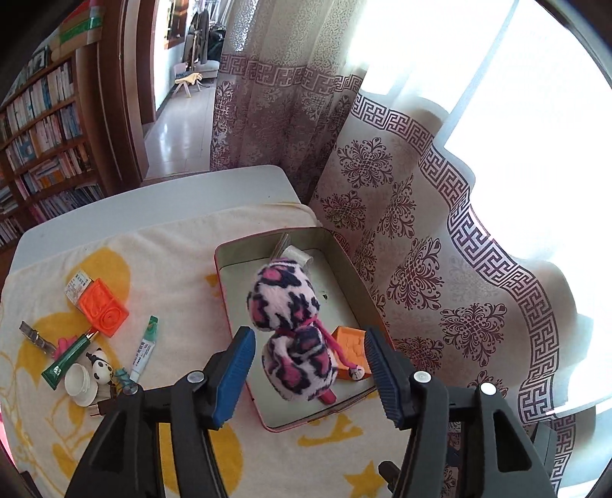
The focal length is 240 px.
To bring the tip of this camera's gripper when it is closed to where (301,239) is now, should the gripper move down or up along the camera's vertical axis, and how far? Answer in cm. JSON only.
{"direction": "up", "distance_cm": 8.1}

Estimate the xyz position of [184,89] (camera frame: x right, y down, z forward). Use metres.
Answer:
(-1.769, -2.522, 2.230)

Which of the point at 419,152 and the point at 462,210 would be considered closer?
the point at 462,210

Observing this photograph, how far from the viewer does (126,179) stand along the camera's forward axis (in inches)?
44.64

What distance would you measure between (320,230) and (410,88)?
0.30 meters

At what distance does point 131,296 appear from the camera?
0.28 metres

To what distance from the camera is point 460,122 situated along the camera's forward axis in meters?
0.23

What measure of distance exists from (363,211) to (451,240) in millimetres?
340

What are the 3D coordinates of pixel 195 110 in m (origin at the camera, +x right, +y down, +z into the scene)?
(-1.322, -1.835, 2.027)

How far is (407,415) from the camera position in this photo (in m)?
0.06

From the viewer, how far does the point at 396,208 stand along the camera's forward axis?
392 mm

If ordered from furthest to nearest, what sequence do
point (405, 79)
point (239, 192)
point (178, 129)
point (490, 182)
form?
1. point (178, 129)
2. point (239, 192)
3. point (405, 79)
4. point (490, 182)

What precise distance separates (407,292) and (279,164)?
0.42 meters

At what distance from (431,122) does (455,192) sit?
0.509 ft

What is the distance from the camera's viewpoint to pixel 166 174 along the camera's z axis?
4.553ft

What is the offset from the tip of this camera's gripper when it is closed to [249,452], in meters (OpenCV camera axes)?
(-0.072, 0.184, 0.083)

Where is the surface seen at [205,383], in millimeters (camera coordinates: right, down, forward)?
(-38, 41, 72)

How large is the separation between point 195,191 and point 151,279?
0.22 metres

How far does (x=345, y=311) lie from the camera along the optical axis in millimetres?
347

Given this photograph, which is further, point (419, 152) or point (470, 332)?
point (419, 152)

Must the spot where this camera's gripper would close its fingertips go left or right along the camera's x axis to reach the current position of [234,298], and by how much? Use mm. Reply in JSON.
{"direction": "left", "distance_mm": 107}

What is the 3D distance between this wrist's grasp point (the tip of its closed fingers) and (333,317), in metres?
0.21

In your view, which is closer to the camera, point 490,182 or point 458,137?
point 490,182

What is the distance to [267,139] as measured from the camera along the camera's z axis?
454 millimetres

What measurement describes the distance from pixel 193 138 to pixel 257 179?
181.0 centimetres

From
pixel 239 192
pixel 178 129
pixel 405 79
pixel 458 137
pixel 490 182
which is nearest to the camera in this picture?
pixel 490 182

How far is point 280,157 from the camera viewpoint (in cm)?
51.8
